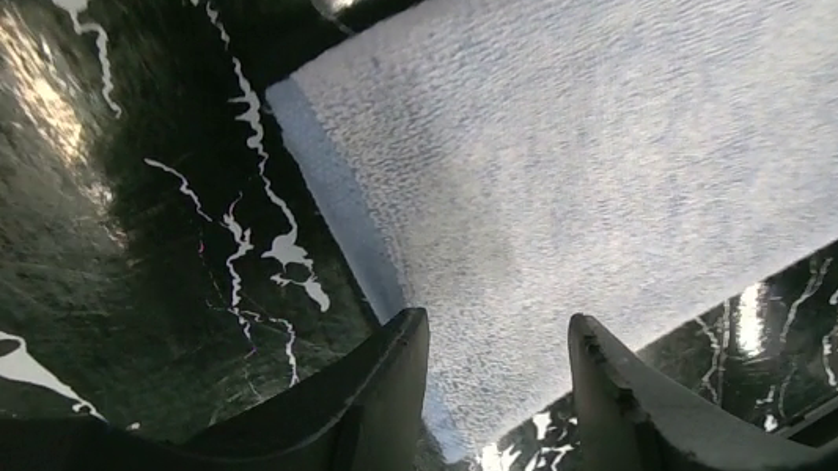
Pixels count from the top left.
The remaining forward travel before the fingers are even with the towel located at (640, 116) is 5.2cm.
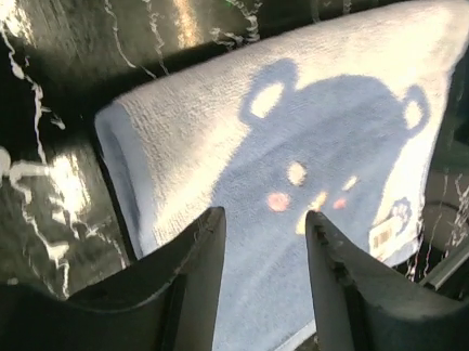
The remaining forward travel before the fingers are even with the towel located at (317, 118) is 8.9cm.
